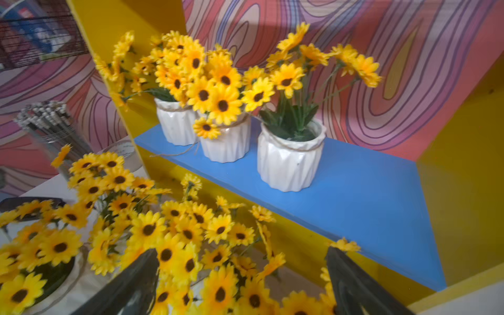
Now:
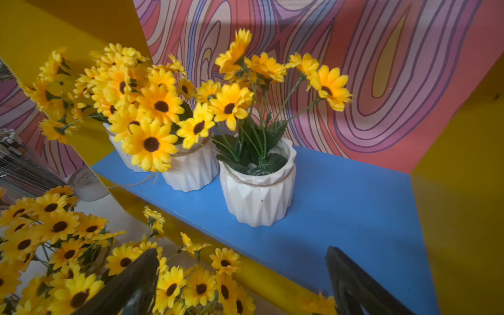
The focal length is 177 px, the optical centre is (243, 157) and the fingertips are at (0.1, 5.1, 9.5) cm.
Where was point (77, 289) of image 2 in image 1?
[146, 222]
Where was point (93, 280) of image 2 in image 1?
[159, 216]
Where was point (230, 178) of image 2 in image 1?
[271, 145]
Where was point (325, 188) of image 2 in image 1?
[343, 168]
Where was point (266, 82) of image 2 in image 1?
[308, 68]
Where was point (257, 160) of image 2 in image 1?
[293, 133]
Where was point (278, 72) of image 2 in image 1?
[324, 58]
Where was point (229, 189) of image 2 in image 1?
[269, 155]
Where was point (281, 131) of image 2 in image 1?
[313, 112]
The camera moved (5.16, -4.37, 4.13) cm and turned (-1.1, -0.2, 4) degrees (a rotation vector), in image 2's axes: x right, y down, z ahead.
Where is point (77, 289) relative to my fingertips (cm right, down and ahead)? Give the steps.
Match in image 1: (146, 222)
Lens distortion: small
Without the rotation = (146, 222) rotated by (1.1, 0.2, -4) degrees = (152, 225)
Shift in x = 152 − 77 = 75 px
Pixels from centre = 152 − 243 = -91 px
Depth = (focal length × move right − pixels from centre × move ahead) / shift = (177 × 5.16 − (-91) × 4.13) / 75 = (913.32 − (-375.83)) / 75 = 1289.15 / 75 = 17.2 cm
Right of the camera ≈ -16.2 cm
Down from the camera ≈ 12.0 cm
Offset = (right, down, depth) − fingertips = (-16.2, 12.0, 17.2) − (0.1, 5.1, 9.5) = (-16.3, 6.9, 7.7) cm
Between the fingers? no
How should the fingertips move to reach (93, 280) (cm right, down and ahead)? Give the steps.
Match in image 1: (159, 216)
Lens distortion: small
Without the rotation = (159, 216) rotated by (1.1, 0.2, -4) degrees = (164, 218)
Shift in x = 164 − 93 = 71 px
Pixels from centre = 164 − 243 = -79 px
Depth = (focal length × move right − pixels from centre × move ahead) / shift = (177 × 5.16 − (-79) × 4.13) / 71 = (913.32 − (-326.27)) / 71 = 1239.59 / 71 = 17.5 cm
Right of the camera ≈ -14.9 cm
Down from the camera ≈ 11.4 cm
Offset = (right, down, depth) − fingertips = (-14.9, 11.4, 17.5) − (0.1, 5.1, 9.5) = (-15.0, 6.3, 8.0) cm
Between the fingers? no
